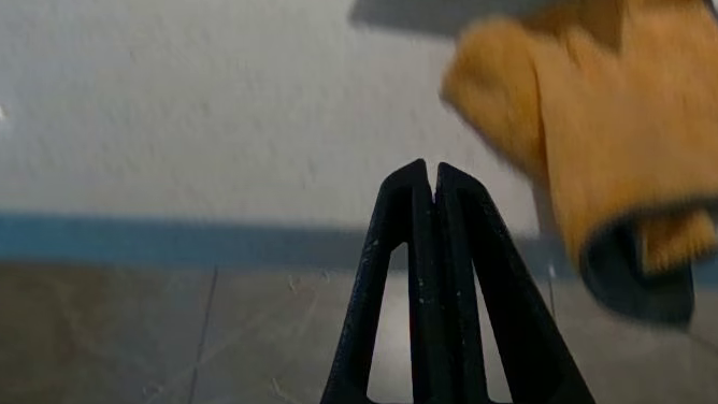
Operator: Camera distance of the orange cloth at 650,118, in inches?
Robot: 12.2
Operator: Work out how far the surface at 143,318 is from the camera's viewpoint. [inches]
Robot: 45.3
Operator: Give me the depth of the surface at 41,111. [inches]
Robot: 12.7
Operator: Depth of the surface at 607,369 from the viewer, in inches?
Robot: 43.0
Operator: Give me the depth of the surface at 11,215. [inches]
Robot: 11.2
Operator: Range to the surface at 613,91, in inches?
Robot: 12.3
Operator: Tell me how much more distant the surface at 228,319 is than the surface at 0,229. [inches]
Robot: 33.8
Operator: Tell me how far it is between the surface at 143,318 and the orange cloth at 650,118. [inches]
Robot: 39.3
